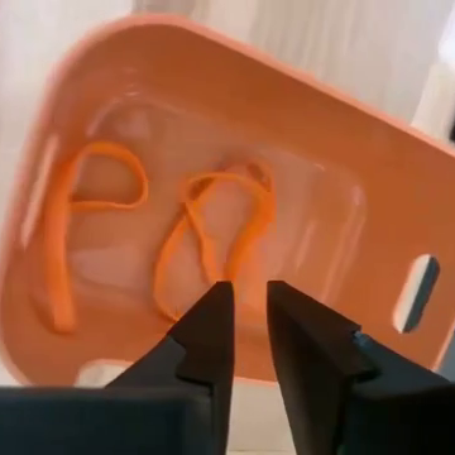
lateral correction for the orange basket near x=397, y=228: Right
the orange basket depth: 0.18 metres
